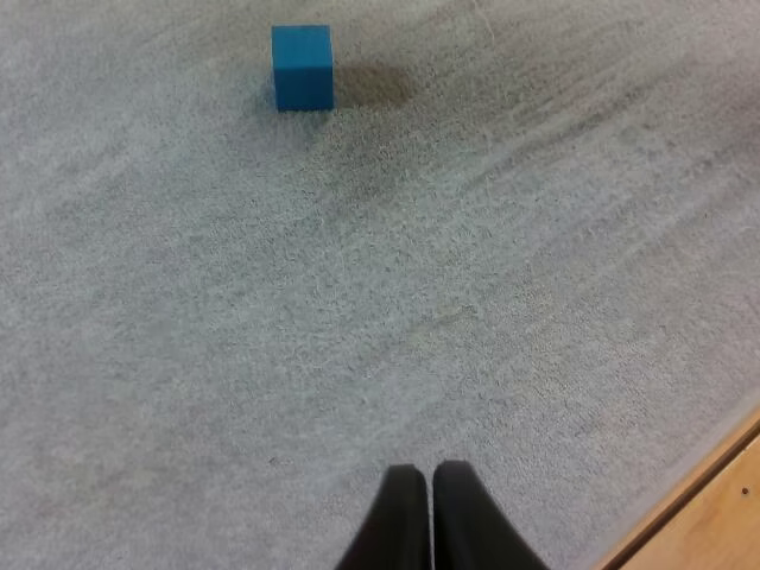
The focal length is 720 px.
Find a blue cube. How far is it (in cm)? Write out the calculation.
Position in the image: (302, 48)
Opposite edges: (274, 69), (332, 67)
Span in pixels = √((332 - 274)² + (69 - 67)²) = 58 px
Actual span ≈ 3.9 cm
Distance = focal length × actual span / span in pixels = 720 × 3.9 / 58 = 48.4 cm
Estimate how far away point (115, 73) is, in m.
0.533
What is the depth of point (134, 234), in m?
0.463
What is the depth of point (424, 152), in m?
0.504
